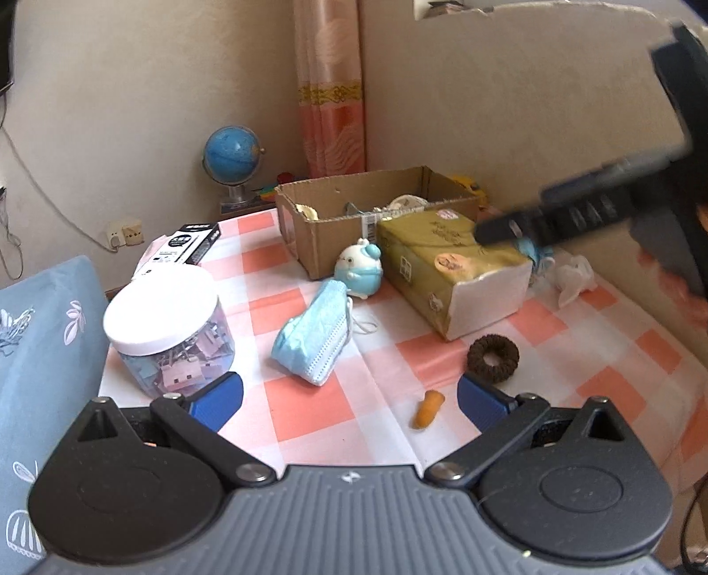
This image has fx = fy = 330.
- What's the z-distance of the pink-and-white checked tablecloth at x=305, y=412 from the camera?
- 22.3 centimeters.
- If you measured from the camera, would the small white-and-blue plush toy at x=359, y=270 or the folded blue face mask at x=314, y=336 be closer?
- The folded blue face mask.
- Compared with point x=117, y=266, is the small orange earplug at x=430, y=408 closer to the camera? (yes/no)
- Yes.
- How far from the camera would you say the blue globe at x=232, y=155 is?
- 96.8 centimeters.
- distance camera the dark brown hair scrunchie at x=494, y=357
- 24.9 centimeters.
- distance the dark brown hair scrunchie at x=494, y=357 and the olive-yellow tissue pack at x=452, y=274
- 7.8 centimeters.
